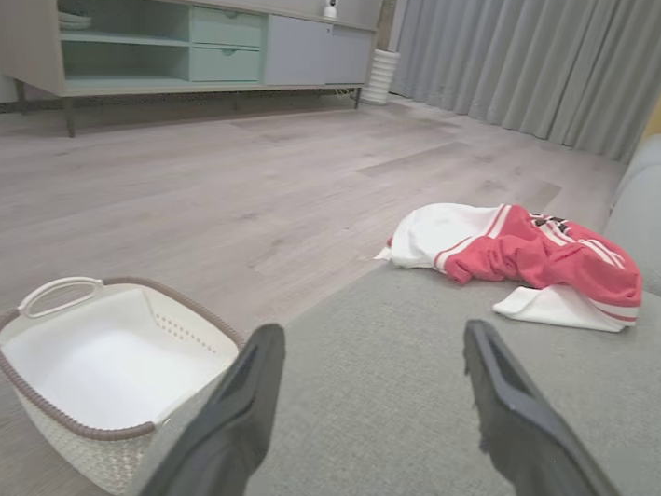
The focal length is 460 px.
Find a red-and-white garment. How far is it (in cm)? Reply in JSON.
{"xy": [502, 242], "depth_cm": 45.3}
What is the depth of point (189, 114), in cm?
222.5
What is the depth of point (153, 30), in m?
1.859
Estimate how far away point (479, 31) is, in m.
3.598
